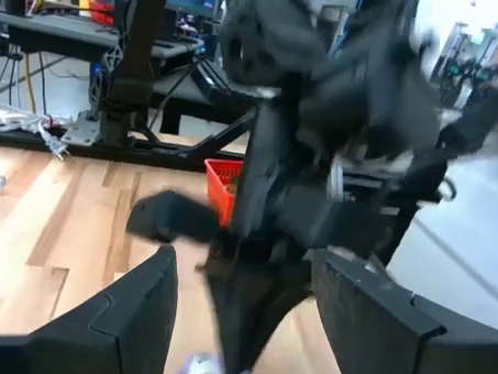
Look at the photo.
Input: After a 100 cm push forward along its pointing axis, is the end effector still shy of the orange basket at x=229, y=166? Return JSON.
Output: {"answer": false}
